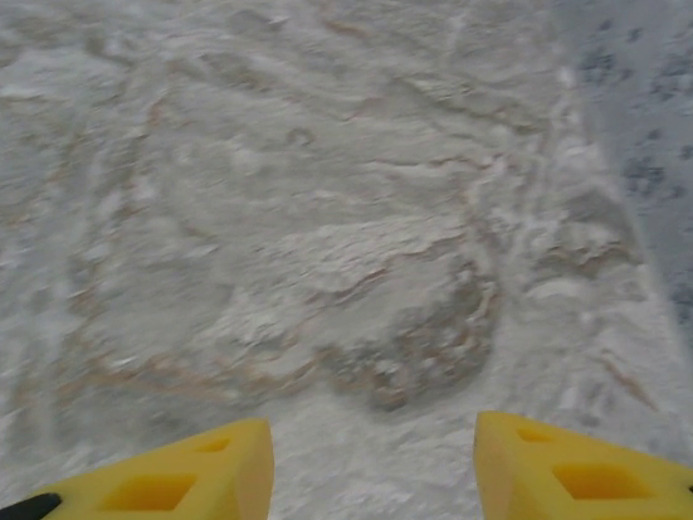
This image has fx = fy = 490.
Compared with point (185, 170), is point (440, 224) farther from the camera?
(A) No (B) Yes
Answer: B
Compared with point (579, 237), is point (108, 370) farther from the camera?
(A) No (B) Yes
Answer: A
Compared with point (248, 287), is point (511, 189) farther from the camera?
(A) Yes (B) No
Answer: A
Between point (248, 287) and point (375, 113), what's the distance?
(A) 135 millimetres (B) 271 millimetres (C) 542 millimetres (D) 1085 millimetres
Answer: A
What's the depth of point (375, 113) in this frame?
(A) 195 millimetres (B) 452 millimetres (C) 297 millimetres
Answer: C
